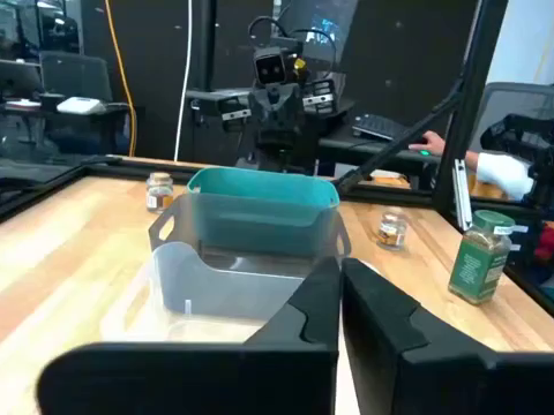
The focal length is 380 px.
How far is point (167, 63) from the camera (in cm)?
234.5
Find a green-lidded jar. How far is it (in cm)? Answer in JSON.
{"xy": [484, 251], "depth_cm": 43.4}
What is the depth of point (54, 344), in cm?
31.8
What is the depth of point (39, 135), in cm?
289.5
